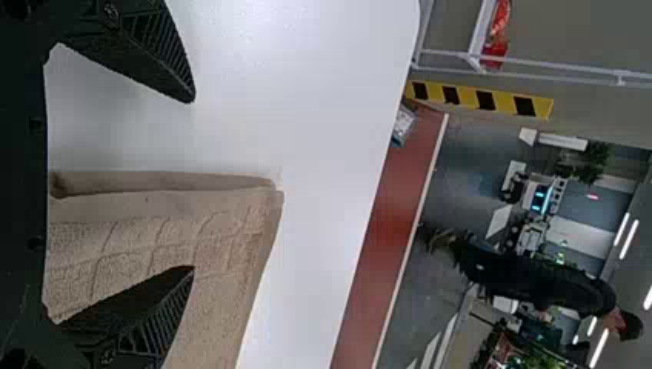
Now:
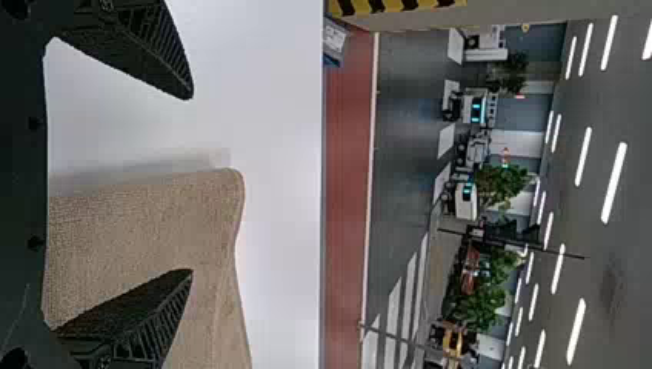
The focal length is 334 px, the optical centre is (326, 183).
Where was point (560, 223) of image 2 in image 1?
[615, 346]
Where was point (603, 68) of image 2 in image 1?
out of view
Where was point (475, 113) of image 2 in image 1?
[538, 201]
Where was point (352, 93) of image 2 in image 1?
[408, 167]
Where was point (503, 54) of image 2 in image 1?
[581, 145]
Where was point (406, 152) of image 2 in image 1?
[452, 230]
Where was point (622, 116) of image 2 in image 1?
out of view
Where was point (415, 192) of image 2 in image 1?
[453, 269]
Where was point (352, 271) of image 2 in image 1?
[365, 345]
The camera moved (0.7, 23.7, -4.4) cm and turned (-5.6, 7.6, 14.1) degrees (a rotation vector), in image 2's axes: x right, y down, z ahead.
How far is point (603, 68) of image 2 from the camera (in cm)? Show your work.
In image 1: out of view, so can't triangulate
Depth ~ 649.3 cm
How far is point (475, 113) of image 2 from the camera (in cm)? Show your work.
In image 1: (538, 201)
Lens distortion: small
Without the rotation = (538, 201) rotated by (5.6, -7.6, -14.1) degrees = (476, 125)
Disparity in y = 125 - 113 = 12 px
Pixels from centre = 125 - 183 = -58 px
Depth = (focal length * move down - pixels from centre * move ahead) / disparity = (334 * 23.7 - (-58) * (-4.4)) / 12 = (7915.8 - 255.2) / 12 = 7660.6 / 12 = 638.4 cm
